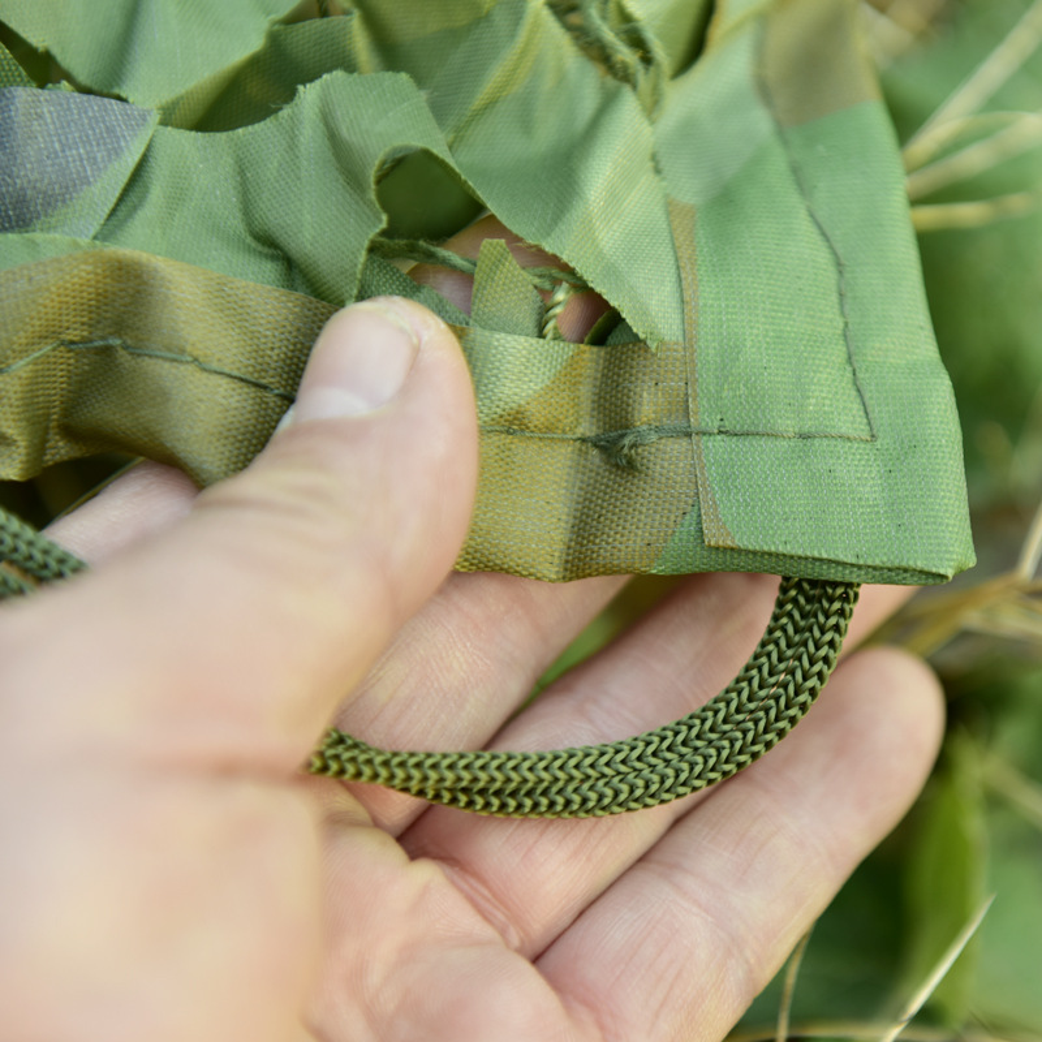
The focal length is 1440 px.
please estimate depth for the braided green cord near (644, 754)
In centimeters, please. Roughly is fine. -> In this image, the depth of the braided green cord near (644, 754) is roughly 17 cm.
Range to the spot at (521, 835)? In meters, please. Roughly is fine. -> The spot at (521, 835) is at a depth of 0.19 m.
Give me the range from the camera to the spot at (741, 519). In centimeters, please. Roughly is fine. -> Relative to the camera, the spot at (741, 519) sits at a depth of 17 cm.
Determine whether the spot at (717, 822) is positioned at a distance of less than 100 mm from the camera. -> No
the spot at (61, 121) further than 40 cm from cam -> No
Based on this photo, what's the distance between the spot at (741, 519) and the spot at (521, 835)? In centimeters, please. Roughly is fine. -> Measured in 3D, the distance from the spot at (741, 519) to the spot at (521, 835) is 5 cm.
